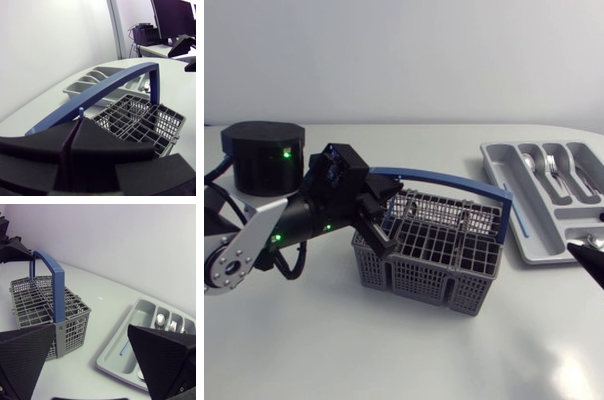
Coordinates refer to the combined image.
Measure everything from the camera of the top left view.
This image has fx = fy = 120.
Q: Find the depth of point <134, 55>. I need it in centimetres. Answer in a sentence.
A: Along the camera's viewing axis, point <134, 55> is 145.4 centimeters out.
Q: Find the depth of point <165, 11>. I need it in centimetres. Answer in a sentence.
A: Along the camera's viewing axis, point <165, 11> is 85.8 centimeters out.
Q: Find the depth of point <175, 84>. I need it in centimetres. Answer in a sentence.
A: Along the camera's viewing axis, point <175, 84> is 48.0 centimeters out.
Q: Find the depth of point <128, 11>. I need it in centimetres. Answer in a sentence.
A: Along the camera's viewing axis, point <128, 11> is 147.9 centimeters out.
